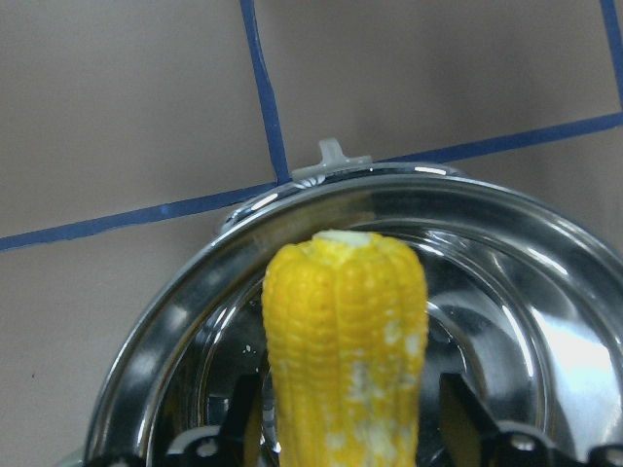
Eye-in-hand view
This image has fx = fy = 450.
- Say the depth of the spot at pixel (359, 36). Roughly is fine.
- 30 centimetres
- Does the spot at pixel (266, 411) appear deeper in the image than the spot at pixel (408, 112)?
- no
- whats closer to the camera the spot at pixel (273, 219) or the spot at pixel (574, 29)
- the spot at pixel (273, 219)
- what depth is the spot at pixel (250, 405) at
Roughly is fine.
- 13 centimetres
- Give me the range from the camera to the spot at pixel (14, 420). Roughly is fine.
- 29 centimetres
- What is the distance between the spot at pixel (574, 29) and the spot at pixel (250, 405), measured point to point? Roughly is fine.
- 32 centimetres
